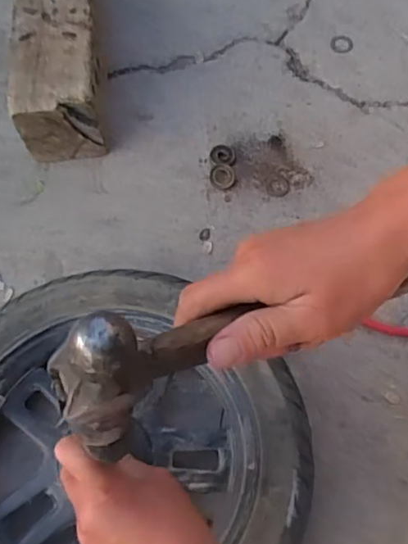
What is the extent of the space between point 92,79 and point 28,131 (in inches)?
3.44

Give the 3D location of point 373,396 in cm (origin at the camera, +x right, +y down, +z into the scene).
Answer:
(16.9, 12.4, 56.3)

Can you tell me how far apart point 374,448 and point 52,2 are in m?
0.575

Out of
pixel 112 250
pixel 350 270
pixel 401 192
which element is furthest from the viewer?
pixel 112 250

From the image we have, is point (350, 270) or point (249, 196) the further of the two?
point (249, 196)

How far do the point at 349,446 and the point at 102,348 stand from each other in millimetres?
384

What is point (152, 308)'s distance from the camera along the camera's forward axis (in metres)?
0.543

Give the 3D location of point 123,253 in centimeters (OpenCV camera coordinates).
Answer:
(-8.7, -2.0, 62.8)

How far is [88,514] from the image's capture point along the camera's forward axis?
1.231ft

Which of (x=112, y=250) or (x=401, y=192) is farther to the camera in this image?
(x=112, y=250)

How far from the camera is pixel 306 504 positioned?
474mm

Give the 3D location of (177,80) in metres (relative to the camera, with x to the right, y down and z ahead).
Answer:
(-0.032, -0.231, 0.707)

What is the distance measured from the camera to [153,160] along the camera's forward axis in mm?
674

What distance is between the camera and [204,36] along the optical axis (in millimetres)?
736

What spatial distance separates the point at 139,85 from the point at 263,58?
0.159 m

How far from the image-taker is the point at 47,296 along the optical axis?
551mm

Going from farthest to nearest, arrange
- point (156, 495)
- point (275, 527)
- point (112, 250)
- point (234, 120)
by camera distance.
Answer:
1. point (234, 120)
2. point (112, 250)
3. point (275, 527)
4. point (156, 495)

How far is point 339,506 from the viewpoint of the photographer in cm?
51.6

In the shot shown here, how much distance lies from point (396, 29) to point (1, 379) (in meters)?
0.634

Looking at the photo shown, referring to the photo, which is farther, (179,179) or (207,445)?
(179,179)

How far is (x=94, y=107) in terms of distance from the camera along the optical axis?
0.613 meters

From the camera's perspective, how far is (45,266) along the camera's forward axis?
630 millimetres

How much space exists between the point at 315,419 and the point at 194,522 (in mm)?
218
